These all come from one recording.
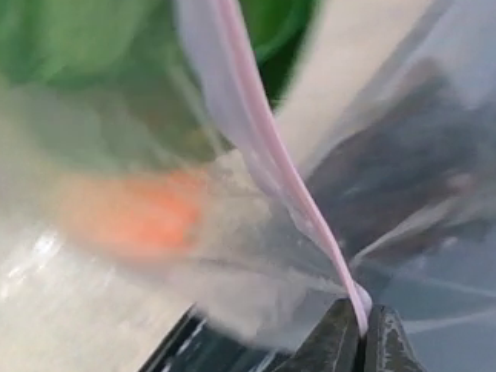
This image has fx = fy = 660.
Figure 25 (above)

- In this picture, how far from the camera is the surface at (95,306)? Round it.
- about 17 in
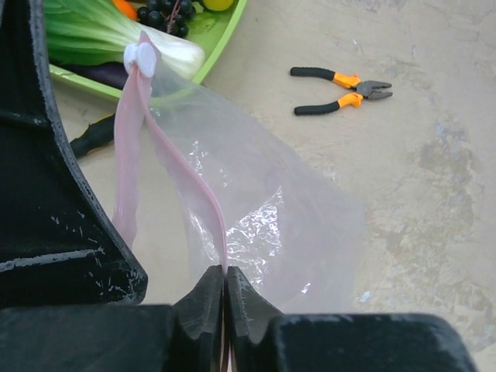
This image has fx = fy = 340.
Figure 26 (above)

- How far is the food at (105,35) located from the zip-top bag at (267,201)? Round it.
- about 10 in
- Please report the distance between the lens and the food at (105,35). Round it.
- about 13 in
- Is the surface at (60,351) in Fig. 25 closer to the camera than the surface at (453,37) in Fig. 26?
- yes
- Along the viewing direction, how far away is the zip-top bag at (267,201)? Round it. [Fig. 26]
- about 16 in
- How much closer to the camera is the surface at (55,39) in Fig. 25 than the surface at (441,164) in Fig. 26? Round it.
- 4 in
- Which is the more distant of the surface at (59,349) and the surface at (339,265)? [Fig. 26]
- the surface at (339,265)
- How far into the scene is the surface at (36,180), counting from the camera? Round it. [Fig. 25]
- about 16 in
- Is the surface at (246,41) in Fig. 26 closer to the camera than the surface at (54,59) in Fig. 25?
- no
